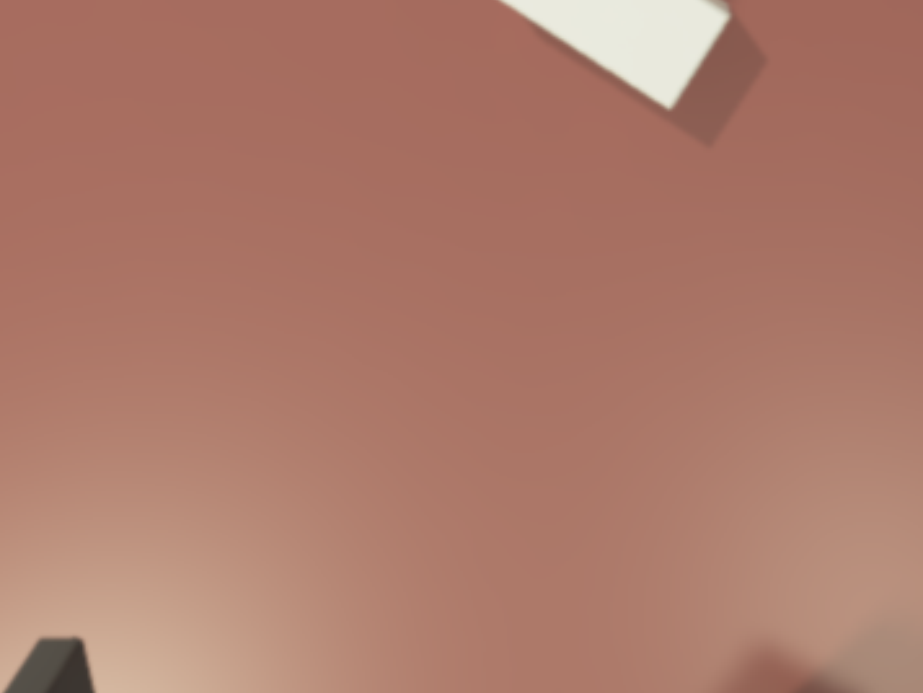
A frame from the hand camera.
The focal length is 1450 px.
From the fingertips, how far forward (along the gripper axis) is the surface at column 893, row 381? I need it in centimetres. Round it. 32 cm
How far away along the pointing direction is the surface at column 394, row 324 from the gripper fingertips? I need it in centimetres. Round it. 32 cm
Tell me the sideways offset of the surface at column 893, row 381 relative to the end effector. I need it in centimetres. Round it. 8 cm right
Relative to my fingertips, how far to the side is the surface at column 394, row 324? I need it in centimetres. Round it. 8 cm left
